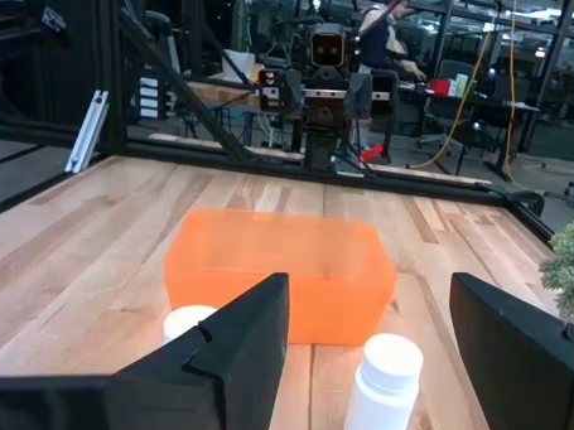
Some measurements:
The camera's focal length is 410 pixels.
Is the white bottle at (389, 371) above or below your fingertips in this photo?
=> In the photo, the white bottle at (389, 371) is below the fingertips.
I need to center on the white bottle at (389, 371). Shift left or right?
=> The answer is right.
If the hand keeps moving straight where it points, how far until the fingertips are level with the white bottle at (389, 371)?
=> 0.090 m in the pointing direction.
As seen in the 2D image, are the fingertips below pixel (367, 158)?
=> Yes.
